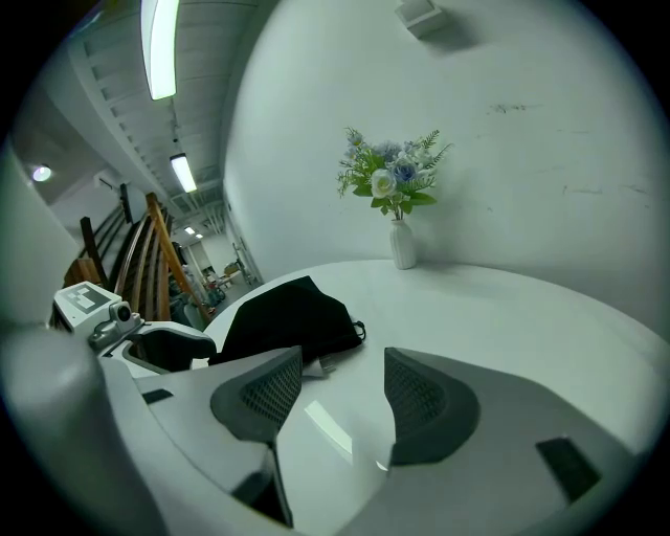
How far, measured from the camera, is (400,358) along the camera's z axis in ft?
0.302

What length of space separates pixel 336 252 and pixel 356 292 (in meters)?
0.362

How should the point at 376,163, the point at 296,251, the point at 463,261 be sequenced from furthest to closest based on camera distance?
the point at 296,251, the point at 463,261, the point at 376,163

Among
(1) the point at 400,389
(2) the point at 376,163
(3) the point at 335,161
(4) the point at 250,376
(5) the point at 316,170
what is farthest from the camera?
(5) the point at 316,170

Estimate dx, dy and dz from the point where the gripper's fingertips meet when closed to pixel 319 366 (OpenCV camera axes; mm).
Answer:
(-16, 80, 89)

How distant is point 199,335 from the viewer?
0.142 m

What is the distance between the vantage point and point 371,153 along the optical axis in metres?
0.254

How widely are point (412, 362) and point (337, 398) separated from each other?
131 mm

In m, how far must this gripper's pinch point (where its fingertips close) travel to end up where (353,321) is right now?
0.188

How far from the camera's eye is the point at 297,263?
3.664 ft

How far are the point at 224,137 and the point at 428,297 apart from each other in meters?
2.748

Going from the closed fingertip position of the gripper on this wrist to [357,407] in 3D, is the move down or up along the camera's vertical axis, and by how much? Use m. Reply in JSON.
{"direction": "down", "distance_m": 0.100}

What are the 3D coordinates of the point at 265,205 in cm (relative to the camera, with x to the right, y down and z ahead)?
(-57.5, -51.3, 116.7)

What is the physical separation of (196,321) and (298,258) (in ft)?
6.309

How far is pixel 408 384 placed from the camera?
78mm

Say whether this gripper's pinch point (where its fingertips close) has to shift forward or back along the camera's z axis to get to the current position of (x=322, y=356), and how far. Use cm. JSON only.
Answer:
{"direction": "forward", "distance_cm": 11.8}

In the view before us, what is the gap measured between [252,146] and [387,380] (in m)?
1.471

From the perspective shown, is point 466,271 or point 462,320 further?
point 466,271

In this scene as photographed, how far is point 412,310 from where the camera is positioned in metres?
0.259

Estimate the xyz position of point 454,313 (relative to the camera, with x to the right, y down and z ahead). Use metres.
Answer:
(0.189, 0.071, 0.215)

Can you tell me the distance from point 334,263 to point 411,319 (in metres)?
0.429

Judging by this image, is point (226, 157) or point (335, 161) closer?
point (335, 161)

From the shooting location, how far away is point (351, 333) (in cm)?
23.6

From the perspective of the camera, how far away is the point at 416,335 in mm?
209

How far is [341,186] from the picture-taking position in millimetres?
343

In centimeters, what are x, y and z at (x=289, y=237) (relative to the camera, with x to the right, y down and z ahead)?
(-32.2, -22.0, 104.5)

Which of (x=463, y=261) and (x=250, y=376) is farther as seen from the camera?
(x=463, y=261)
